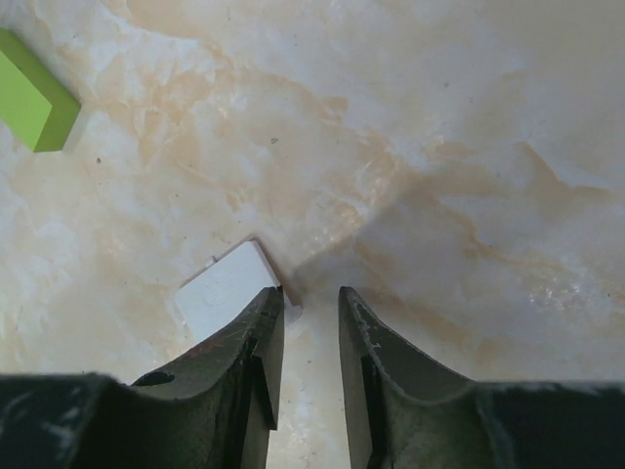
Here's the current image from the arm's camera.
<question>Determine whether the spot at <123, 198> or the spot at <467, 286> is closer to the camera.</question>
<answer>the spot at <467, 286></answer>
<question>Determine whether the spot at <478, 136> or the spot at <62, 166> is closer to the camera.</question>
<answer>the spot at <478, 136></answer>
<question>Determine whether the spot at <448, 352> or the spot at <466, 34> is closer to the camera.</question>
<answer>the spot at <466, 34></answer>
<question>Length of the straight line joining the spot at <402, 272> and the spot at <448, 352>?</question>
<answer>roughly 3.1 cm</answer>
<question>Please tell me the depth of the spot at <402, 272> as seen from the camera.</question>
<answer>roughly 14.1 cm</answer>
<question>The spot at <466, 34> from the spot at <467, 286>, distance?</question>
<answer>roughly 7.5 cm</answer>
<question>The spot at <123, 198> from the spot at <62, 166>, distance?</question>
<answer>roughly 3.6 cm</answer>
